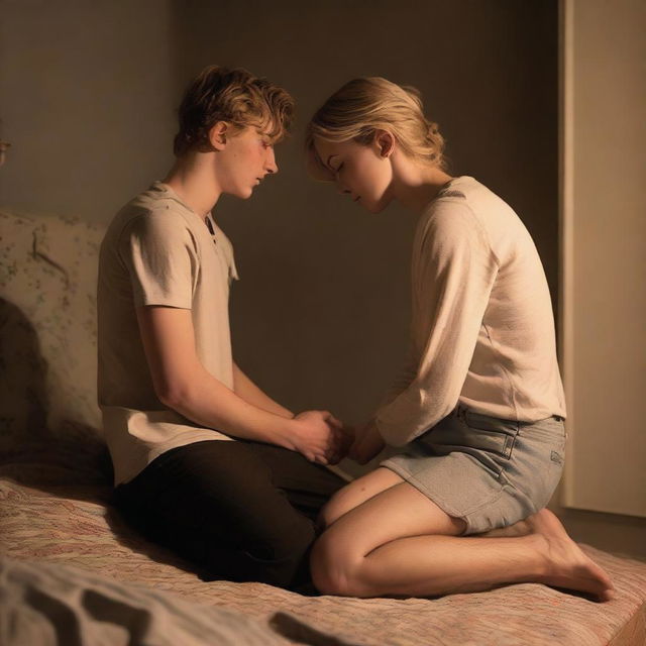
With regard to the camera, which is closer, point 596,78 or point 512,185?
point 596,78

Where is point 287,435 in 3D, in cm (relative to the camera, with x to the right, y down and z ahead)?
(-7, 21, 168)

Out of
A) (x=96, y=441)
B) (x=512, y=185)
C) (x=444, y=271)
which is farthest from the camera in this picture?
(x=512, y=185)

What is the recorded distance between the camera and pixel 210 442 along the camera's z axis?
1557mm

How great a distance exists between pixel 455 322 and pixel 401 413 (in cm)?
19

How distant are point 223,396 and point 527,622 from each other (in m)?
0.64

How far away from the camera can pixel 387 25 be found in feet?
8.61

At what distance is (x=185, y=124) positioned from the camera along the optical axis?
1.75 meters

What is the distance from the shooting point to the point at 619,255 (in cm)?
203

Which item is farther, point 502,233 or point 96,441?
point 96,441

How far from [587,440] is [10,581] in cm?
146

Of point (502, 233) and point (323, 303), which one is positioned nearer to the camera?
point (502, 233)

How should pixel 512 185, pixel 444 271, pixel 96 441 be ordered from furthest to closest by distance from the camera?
pixel 512 185 > pixel 96 441 > pixel 444 271

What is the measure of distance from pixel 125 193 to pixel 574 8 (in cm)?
144

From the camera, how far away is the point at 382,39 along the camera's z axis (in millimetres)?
2637

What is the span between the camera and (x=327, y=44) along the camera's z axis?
2.74 metres

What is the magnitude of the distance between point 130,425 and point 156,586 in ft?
1.14

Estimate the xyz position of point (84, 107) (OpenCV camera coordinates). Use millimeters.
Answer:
(-704, -636, 2615)

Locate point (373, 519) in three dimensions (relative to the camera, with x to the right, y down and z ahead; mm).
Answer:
(82, 316, 1427)

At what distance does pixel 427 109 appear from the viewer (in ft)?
8.41

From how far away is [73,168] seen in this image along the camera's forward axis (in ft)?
8.44

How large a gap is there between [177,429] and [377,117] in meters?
0.68

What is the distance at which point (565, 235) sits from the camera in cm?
207
